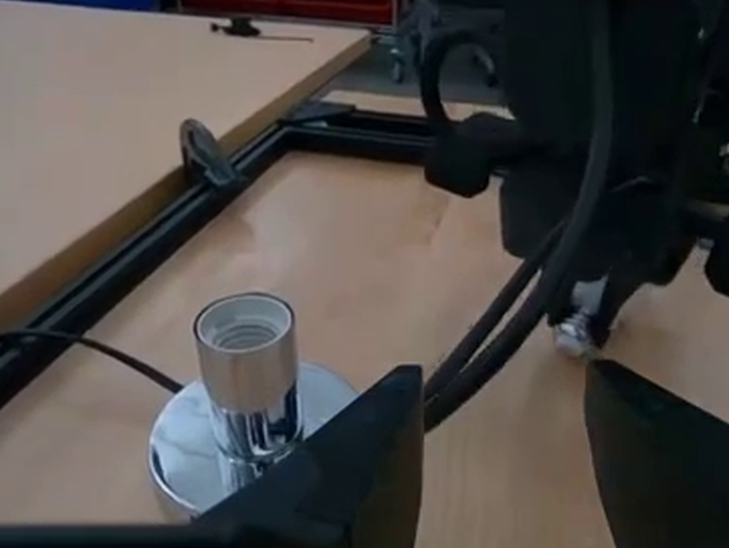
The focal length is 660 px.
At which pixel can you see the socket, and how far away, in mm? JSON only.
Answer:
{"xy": [243, 401], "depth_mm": 275}

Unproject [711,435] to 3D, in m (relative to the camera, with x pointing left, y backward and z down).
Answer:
(-0.041, -0.072, 0.019)

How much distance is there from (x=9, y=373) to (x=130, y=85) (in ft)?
1.672

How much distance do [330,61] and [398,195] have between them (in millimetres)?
408

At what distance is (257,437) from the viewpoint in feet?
0.940

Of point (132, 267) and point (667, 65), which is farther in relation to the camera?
point (132, 267)

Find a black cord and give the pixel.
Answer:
[128,360]

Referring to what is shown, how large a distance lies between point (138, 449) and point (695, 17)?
0.968 feet

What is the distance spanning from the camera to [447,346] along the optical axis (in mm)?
381

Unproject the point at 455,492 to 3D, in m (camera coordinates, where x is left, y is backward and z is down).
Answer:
(-0.042, -0.294, 0.099)

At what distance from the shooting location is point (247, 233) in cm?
49.9

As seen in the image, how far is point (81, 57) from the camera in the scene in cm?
89.4

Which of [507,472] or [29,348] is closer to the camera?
[507,472]

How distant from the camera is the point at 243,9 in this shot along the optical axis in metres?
3.384

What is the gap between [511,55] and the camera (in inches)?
8.43

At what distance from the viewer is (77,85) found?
2.573 feet

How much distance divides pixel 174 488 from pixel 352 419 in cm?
23.9

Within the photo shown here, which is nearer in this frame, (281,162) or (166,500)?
(166,500)

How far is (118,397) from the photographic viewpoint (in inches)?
14.01
